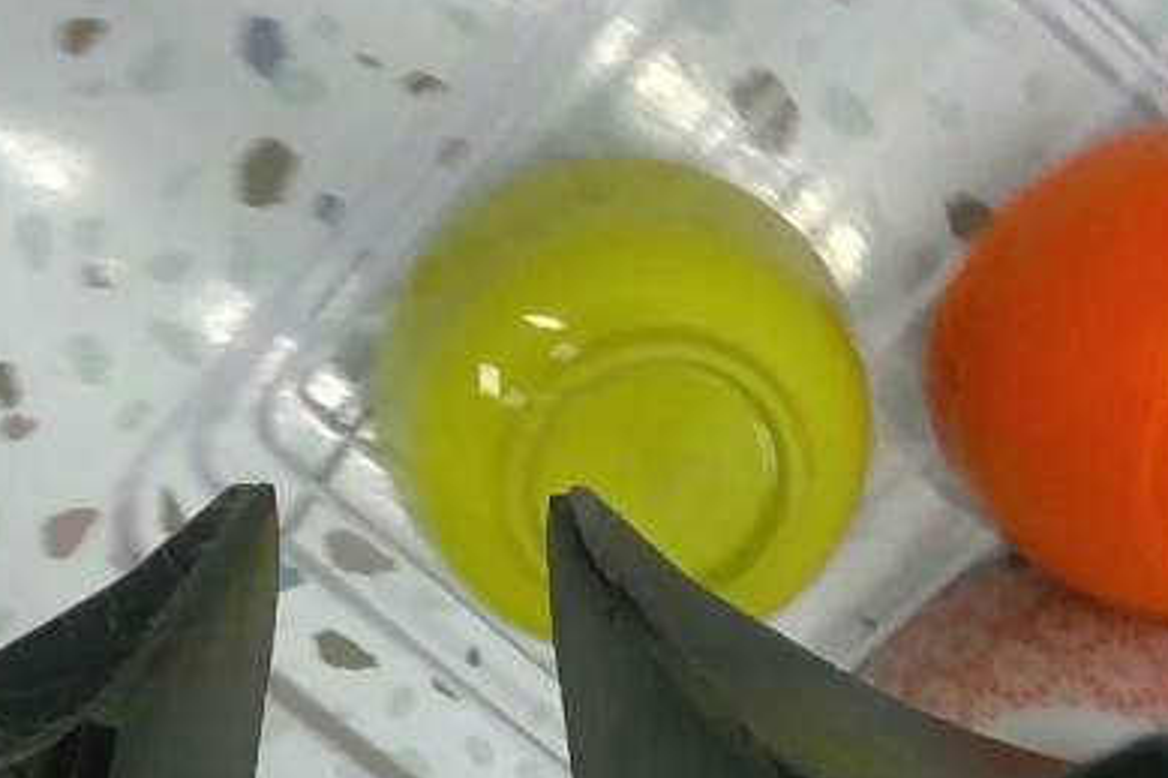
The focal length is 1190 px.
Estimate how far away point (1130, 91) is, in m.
0.29
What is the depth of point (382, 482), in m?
0.33
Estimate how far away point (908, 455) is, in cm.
31.6
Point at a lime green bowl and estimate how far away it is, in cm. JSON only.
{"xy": [635, 398], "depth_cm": 23.2}
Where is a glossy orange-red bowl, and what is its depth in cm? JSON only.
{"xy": [1130, 367], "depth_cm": 23.1}
